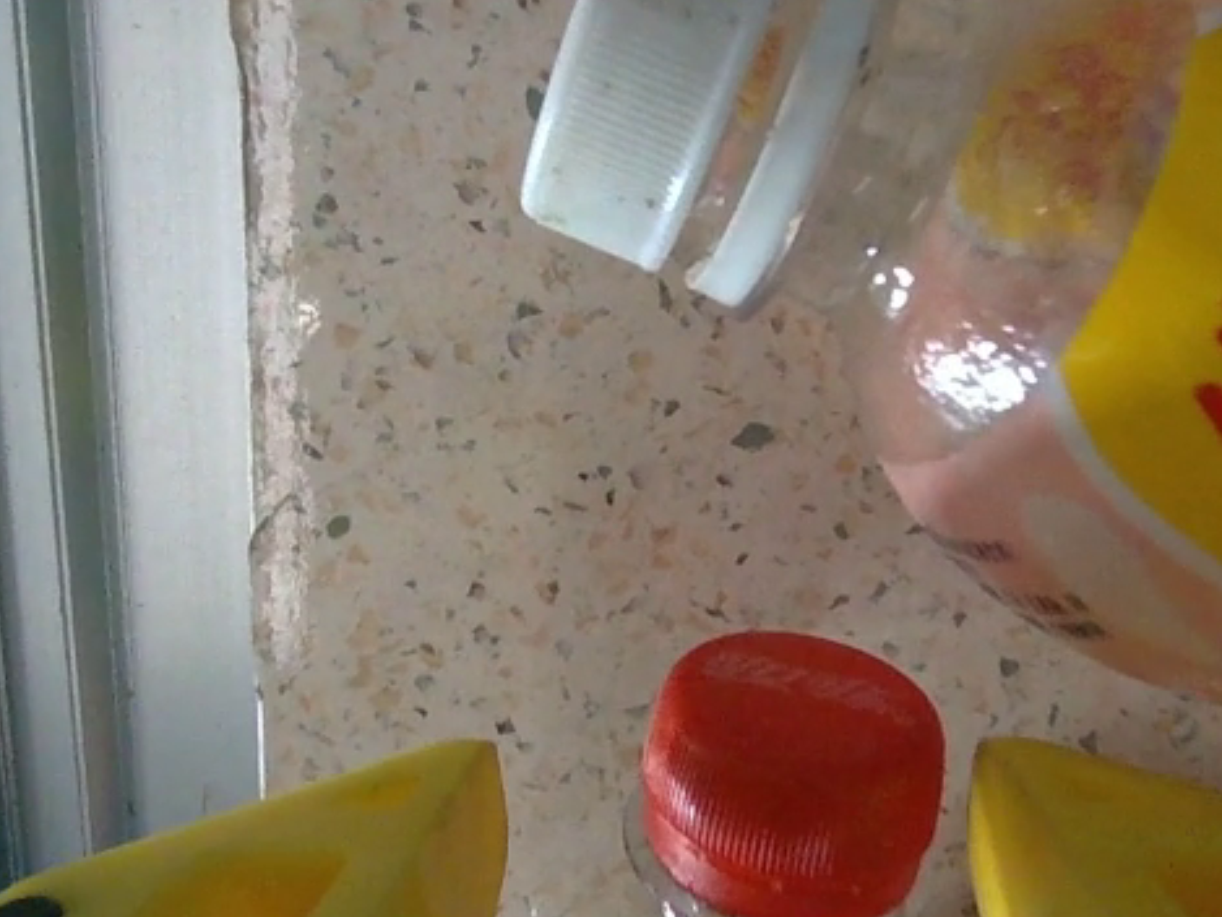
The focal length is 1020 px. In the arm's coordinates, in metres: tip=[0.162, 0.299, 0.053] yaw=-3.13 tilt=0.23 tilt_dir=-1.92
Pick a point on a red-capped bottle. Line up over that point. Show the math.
Red-capped bottle: at (790, 777)
Spot straight below the gripper: (735, 787)
Gap right in the image ≈ 0.004 m
Gap up in the image ≈ 0.002 m
Image right, in the arm's axes = (cos(yaw), sin(yaw)) = (cos(-3.13), sin(-3.13)) = (-1.000, -0.012)
Image up, in the arm's axes = (-sin(yaw), cos(yaw)) = (0.012, -1.000)
Move = gap right · image right + gap up · image up = 0.004 · (-1.000, -0.012) + 0.002 · (0.012, -1.000) = (-0.004, -0.002) m
Goal = tip + move = (0.162, 0.299) + (-0.004, -0.002) = (0.158, 0.297) m
Distance to move = √((-0.004)² + (-0.002)²) = 0.004 m
Lined up to begin with (within 0.02 m)? 0.004 < 0.02, so yes
